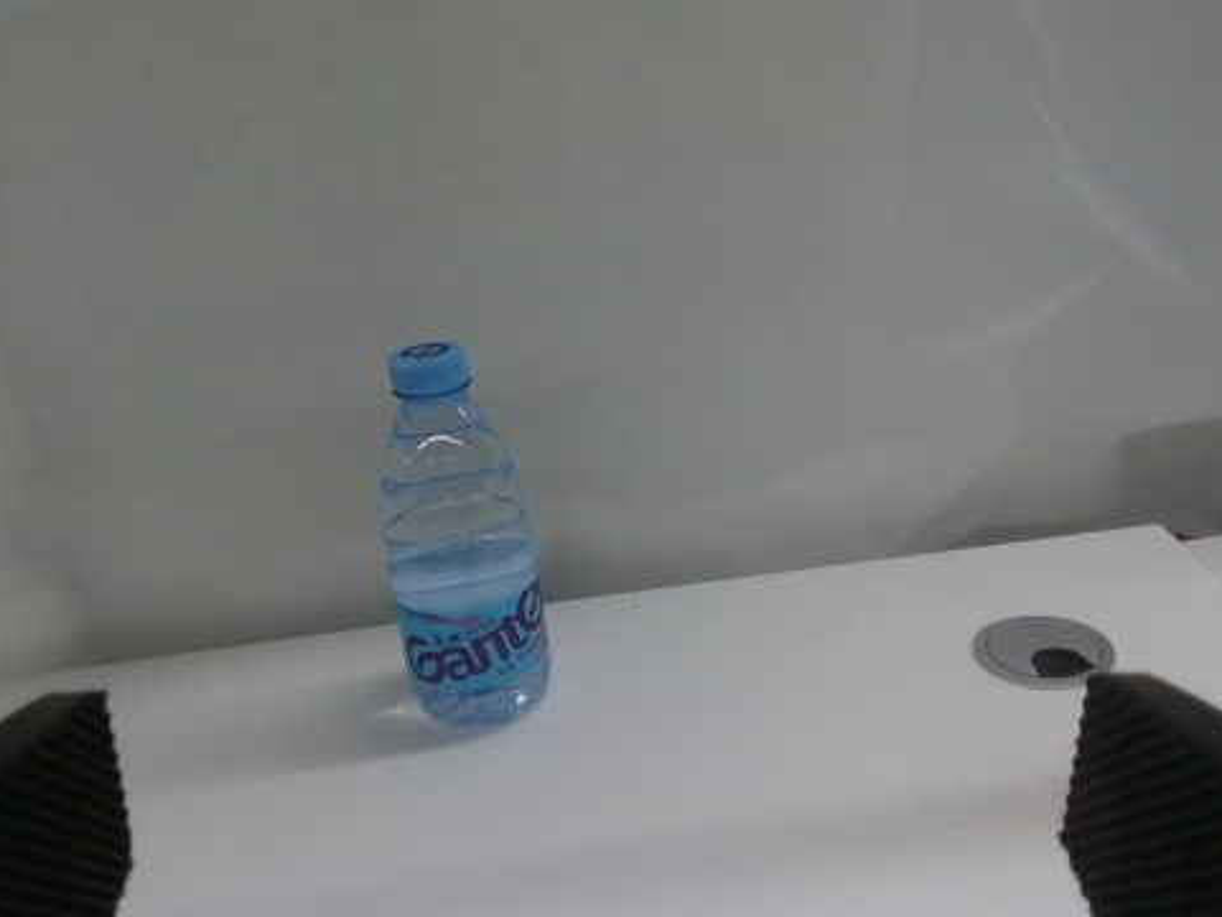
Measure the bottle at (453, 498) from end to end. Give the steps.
Physical size ≈ 16.9 cm
Edges: (431, 342), (486, 725)
Size in pixels = √((486 - 431)² + (725 - 342)²) = 387 px
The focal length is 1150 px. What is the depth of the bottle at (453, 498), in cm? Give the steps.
Distance = focal length · physical size / size in pixels = 1150 · 16.9 / 387 = 50.2 cm
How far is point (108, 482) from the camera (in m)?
0.597
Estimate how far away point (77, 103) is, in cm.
53.0
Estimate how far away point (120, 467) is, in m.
0.595
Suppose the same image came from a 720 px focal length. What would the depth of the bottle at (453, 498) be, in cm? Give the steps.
Distance = focal length · physical size / size in pixels = 720 · 16.9 / 387 = 31.4 cm
